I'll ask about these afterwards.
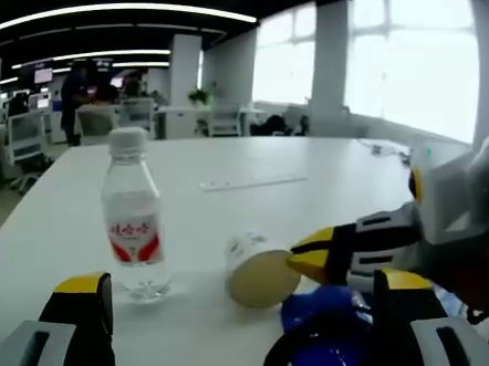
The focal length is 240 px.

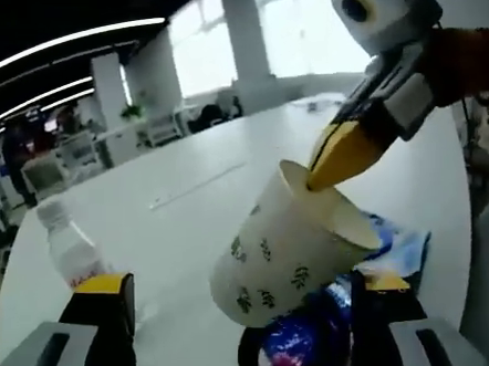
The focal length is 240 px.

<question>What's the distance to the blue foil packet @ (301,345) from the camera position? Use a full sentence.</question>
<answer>The photo places the blue foil packet @ (301,345) at a depth of 0.5ft.</answer>
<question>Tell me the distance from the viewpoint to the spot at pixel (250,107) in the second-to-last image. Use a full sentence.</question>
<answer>Along the camera's viewing axis, the spot at pixel (250,107) in the second-to-last image is 11.5ft out.</answer>
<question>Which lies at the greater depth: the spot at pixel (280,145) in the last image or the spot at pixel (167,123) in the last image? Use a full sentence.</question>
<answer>Of the spot at pixel (280,145) in the last image and the spot at pixel (167,123) in the last image, the camera is farther from the spot at pixel (167,123) in the last image.</answer>
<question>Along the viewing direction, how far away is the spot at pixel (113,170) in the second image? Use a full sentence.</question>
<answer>Looking through the camera, the spot at pixel (113,170) in the second image is about 3.0ft away.</answer>
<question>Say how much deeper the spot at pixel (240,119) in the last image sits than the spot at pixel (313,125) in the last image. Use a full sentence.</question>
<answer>The distance from the camera to the spot at pixel (240,119) in the last image exceeds that to the spot at pixel (313,125) in the last image by 1.4ft.</answer>
